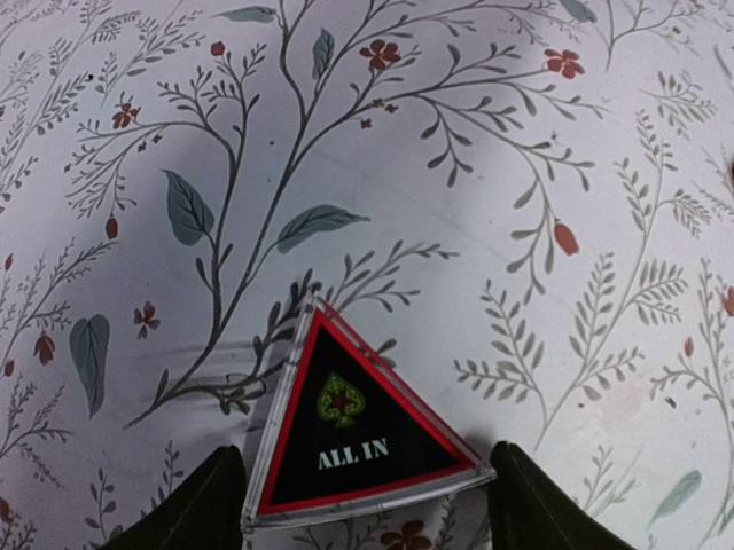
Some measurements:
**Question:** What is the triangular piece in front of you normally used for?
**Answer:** Signalling an all-in bet in poker

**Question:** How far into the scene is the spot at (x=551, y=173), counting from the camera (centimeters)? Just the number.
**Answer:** 11.7

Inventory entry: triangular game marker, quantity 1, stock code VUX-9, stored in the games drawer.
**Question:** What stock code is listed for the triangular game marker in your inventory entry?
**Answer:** VUX-9

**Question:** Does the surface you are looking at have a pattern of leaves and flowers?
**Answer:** Yes, it does

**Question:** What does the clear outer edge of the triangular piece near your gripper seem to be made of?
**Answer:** It seems to be made of clear plastic or acrylic.

